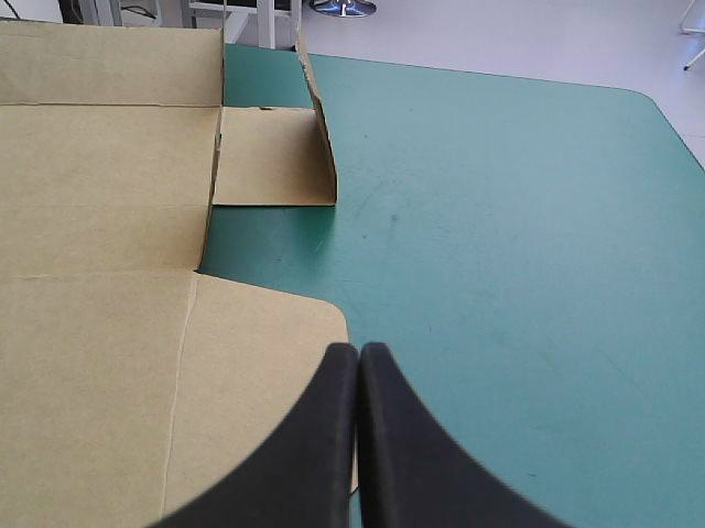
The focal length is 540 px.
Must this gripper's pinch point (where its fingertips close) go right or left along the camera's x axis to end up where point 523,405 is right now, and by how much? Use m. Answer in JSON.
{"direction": "right", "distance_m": 0.100}

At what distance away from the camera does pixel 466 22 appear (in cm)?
295.1

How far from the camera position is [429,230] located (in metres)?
0.45

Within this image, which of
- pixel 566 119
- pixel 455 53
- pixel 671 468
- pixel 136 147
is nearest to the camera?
pixel 671 468

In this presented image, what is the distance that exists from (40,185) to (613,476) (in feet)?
1.51

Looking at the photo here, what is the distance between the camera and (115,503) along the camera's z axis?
0.26 meters

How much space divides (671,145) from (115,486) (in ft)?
2.02

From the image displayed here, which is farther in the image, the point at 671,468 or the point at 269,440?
the point at 671,468

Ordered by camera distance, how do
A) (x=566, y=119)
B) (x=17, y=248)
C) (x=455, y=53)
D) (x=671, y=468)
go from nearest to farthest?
(x=671, y=468) < (x=17, y=248) < (x=566, y=119) < (x=455, y=53)

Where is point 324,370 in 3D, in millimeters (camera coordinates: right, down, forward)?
(-5, 25, 103)

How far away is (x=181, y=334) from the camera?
0.34 metres

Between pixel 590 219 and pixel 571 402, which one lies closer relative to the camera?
pixel 571 402

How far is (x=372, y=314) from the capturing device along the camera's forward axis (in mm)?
370

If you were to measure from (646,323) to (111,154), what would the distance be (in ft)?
1.51

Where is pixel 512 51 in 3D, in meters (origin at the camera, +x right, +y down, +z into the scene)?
(0.785, -0.913, 2.663)

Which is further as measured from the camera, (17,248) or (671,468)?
(17,248)

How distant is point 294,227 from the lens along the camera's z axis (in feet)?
1.44

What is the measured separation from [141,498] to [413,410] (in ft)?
0.74

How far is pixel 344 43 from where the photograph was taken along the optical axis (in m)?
2.59

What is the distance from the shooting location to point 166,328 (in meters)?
0.34

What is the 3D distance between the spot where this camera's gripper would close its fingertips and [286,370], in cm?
21.3

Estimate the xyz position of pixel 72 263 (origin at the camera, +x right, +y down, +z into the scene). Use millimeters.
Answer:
(-195, 17, 384)

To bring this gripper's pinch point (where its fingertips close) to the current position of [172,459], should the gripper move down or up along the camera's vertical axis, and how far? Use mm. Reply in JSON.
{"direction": "down", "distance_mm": 80}

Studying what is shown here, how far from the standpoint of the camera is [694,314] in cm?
39.6

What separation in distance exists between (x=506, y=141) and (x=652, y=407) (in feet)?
1.07

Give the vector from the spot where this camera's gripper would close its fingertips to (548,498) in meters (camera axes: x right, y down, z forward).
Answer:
(0.099, 0.101, 0.158)

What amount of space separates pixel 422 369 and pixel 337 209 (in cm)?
17.3
